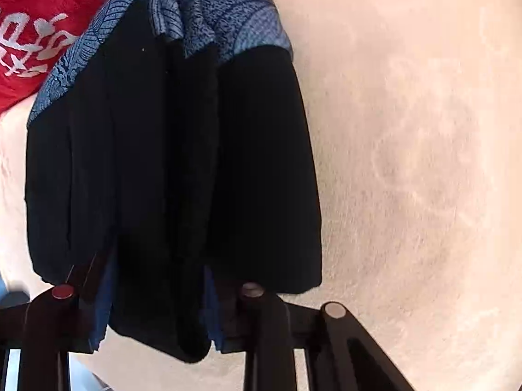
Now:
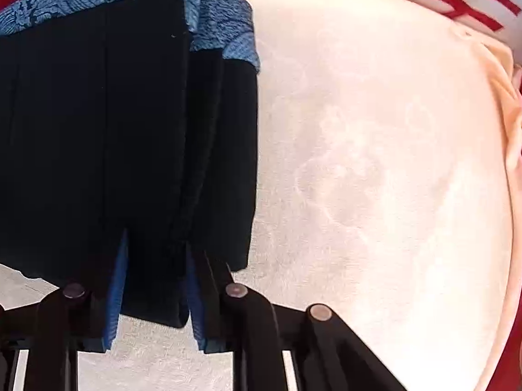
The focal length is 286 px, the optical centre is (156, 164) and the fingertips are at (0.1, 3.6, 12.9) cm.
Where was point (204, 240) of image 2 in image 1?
[263, 255]
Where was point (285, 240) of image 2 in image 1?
[372, 239]
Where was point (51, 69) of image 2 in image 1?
[90, 120]
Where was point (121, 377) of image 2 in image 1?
out of view
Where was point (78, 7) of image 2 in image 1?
[87, 56]
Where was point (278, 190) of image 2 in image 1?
[356, 181]
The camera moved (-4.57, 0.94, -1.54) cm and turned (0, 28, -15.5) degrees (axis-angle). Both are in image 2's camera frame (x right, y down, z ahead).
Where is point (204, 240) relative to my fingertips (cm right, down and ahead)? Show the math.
Match in image 1: (263, 255)
Lens distortion: noticeable, but triangulation still works here
Without the rotation = (263, 255) rotated by (0, -28, 15.5) degrees = (93, 257)
Parallax in x = 93 - 204 = -111 px
Pixels from centre = 93 - 156 = -63 px
Depth = (focal length * move right - pixels from centre * move ahead) / parallax = (286 * (-4.57) - (-63) * (-1.54)) / (-111) = (-1307.02 - 97.02) / (-111) = -1404.04 / (-111) = 12.6 cm
Right of the camera = (x - centre x) * depth / focal length = (204 - 156) * 12.6 / 286 = 2.1 cm
Down from the camera = (y - centre y) * depth / focal length = (240 - 164) * 12.6 / 286 = 3.3 cm
Offset = (right, down, depth) - fingertips = (2.1, 3.3, 12.6) - (0.1, 3.6, 12.9) = (2.0, -0.3, -0.3) cm
Would closing now pinch that exact spot? maybe
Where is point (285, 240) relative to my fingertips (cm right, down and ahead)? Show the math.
Match in image 1: (372, 239)
Lens distortion: too large to triangulate
Depth by eye ~ 15.1 cm
Right of the camera ~ 7.6 cm
Down from the camera ~ 4.4 cm
Offset = (right, down, depth) - fingertips = (7.6, 4.4, 15.1) - (0.1, 3.6, 12.9) = (7.5, 0.8, 2.2) cm
Would closing now pinch that exact spot? no
